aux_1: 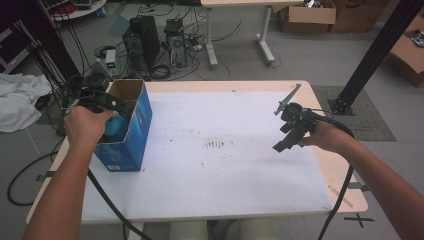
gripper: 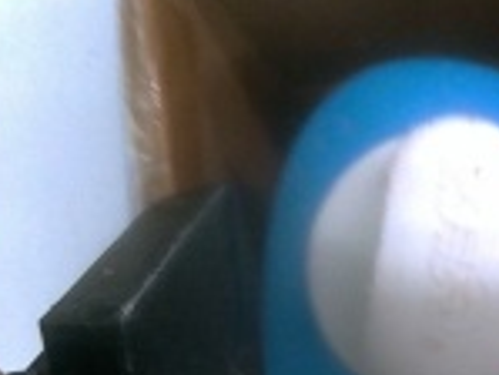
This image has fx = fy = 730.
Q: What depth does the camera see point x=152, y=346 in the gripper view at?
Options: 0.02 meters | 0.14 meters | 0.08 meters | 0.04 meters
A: 0.08 meters
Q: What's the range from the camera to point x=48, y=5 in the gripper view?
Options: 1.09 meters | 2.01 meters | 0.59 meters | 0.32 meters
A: 0.32 meters
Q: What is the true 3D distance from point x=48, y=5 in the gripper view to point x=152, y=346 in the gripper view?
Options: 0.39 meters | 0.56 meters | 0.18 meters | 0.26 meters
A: 0.26 meters
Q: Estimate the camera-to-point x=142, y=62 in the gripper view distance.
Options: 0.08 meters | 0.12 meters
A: 0.12 meters
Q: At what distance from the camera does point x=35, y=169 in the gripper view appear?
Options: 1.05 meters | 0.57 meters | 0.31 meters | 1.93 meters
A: 0.31 meters
